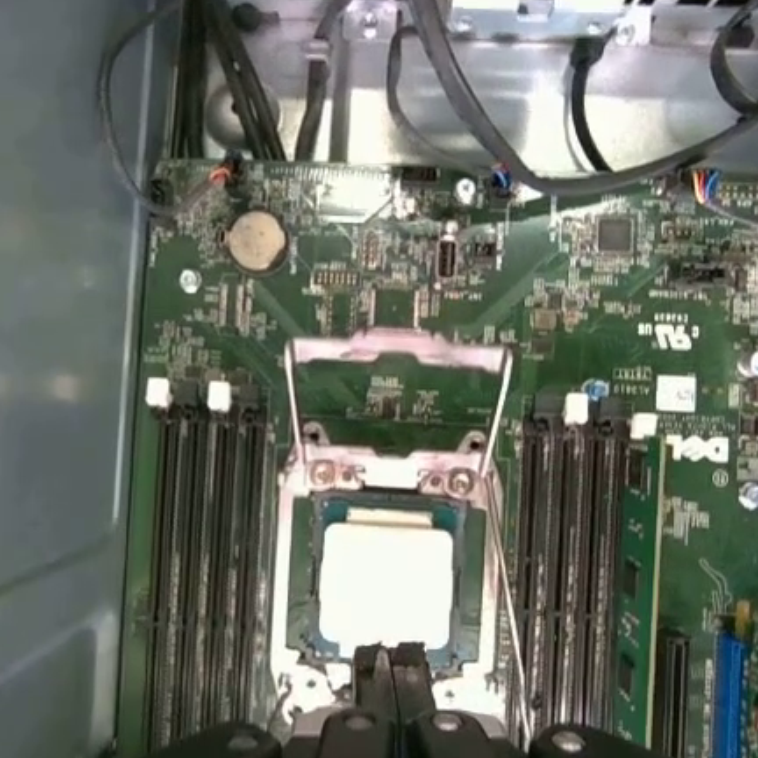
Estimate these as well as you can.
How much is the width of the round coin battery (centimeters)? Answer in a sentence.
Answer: The width across the round coin battery works out to 1.9 centimeters.
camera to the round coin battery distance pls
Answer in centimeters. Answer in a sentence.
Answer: The image puts the round coin battery at a depth of 23.9 centimeters.
